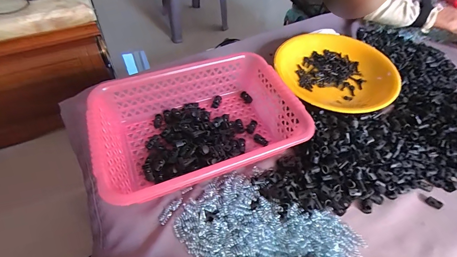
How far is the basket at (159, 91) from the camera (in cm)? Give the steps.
Edge pixels: (92, 170), (313, 121)
Real size ≈ 36.6 cm
Apparent size = √((313 − 92)² + (170 − 121)²) = 226 px
Focal length ≈ 260 px
Depth = focal length × real size ÷ apparent size = 260 × 36.6 ÷ 226 = 42.1 cm
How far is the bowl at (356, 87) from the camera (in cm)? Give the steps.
Edge pixels: (273, 60), (401, 85)
Real size ≈ 27.4 cm
Apparent size = √((401 − 273)² + (85 − 60)²) = 130 px
Depth = focal length × real size ÷ apparent size = 260 × 27.4 ÷ 130 = 54.8 cm
